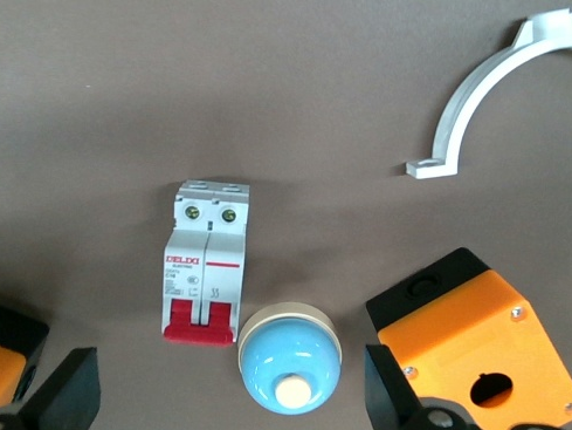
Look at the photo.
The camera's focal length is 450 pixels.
### is the blue domed button at column 288, row 360 thinner than 40 millimetres across
Yes or no?
no

### Of the two, the circuit breaker at column 206, row 258 and the blue domed button at column 288, row 360, which one is farther back?
the blue domed button

### How far is the blue domed button at column 288, row 360 away from the circuit breaker at column 206, row 258, in mm?
88 millimetres

